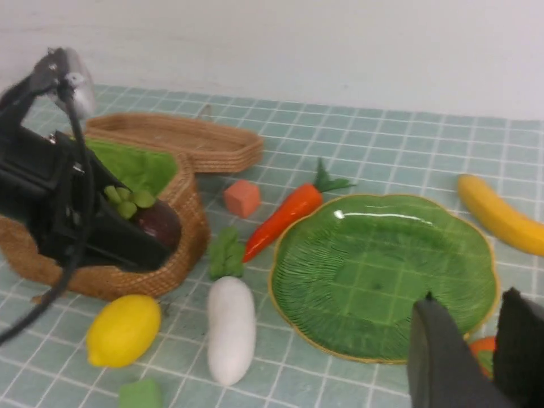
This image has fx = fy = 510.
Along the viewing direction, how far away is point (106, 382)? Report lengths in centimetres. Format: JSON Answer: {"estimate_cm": 56.0}
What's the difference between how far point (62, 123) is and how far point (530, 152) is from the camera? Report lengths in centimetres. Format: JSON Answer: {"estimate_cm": 24.9}
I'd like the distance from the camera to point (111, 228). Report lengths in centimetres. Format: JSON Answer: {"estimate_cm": 35.9}
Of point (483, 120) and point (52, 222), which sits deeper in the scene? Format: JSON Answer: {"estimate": "point (483, 120)"}
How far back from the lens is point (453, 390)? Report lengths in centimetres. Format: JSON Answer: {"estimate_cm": 8.1}
